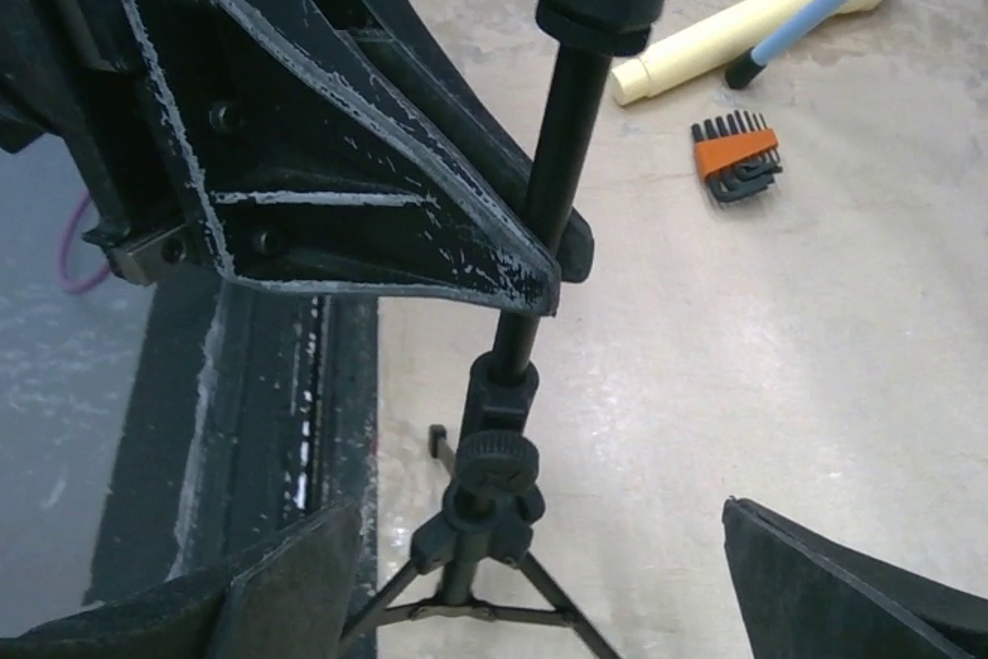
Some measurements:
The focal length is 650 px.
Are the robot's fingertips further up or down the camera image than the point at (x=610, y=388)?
down
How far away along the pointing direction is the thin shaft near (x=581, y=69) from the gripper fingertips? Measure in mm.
34 mm
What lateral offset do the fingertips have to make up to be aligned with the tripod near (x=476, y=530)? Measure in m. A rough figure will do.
0.02 m to the left
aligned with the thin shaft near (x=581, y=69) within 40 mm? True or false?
false
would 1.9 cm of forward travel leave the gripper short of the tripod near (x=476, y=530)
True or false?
true
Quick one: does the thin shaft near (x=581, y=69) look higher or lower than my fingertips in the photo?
higher
